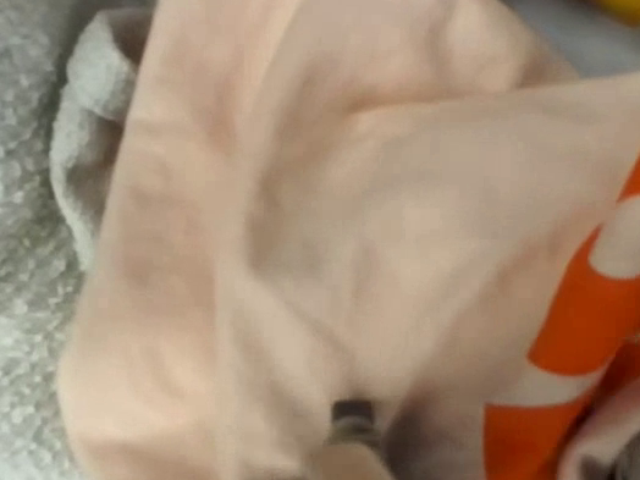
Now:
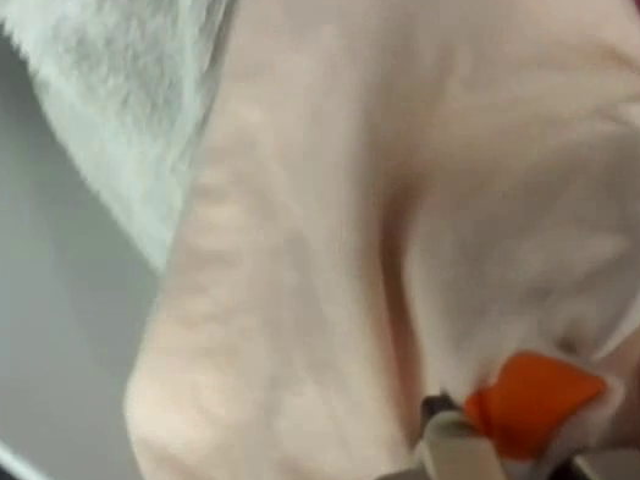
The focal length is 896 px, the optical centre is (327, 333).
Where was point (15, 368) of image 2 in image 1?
out of view
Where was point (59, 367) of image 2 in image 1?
out of view
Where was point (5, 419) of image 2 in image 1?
out of view
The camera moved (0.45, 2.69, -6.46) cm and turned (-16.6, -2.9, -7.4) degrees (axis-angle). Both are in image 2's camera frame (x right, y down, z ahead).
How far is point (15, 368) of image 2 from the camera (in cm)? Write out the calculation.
Match in image 1: out of view, so can't triangulate
Estimated depth: about 30.8 cm
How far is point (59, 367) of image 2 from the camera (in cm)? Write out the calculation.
Match in image 1: out of view, so can't triangulate
Estimated depth: about 32.0 cm
